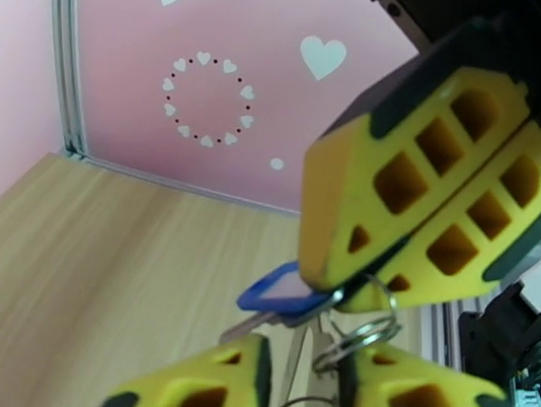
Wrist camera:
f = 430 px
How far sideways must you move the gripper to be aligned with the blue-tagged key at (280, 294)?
0.008 m left, roughly.
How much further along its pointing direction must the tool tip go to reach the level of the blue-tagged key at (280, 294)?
Close to 0.015 m.
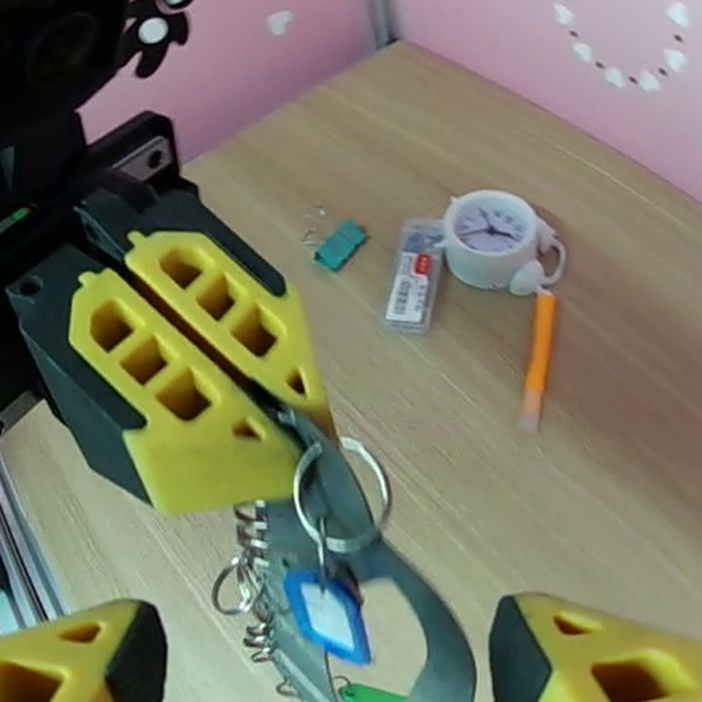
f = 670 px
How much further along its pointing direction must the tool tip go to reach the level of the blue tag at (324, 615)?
Close to 0.044 m.
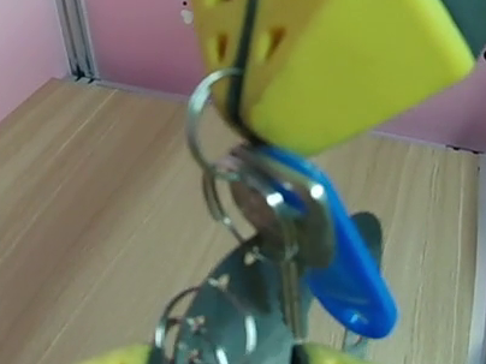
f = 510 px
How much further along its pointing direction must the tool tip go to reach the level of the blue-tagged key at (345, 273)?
Close to 0.007 m.
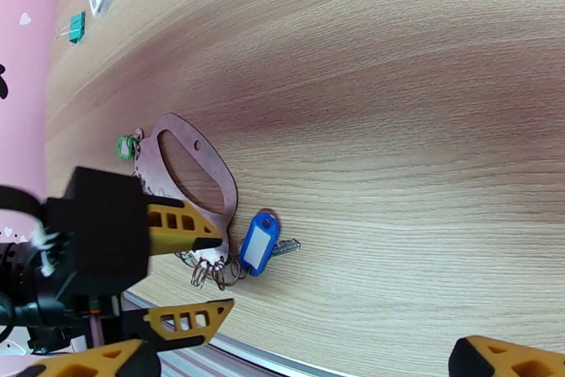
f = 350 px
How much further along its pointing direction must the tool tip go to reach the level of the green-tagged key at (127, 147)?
Close to 0.245 m.
